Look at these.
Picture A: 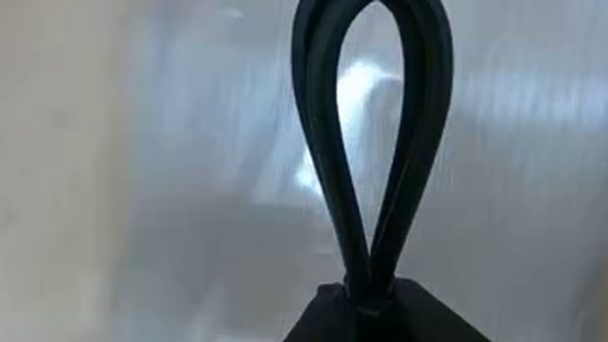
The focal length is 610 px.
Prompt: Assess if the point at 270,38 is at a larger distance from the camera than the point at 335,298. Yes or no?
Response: yes

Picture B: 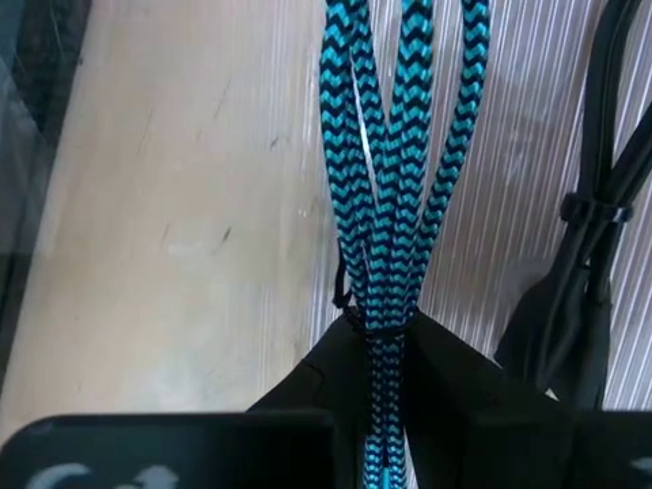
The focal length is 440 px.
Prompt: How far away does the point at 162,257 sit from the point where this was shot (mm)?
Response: 133 mm

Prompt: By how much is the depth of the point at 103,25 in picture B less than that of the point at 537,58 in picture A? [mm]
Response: 22 mm

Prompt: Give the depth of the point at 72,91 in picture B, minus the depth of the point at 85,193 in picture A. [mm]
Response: -35 mm

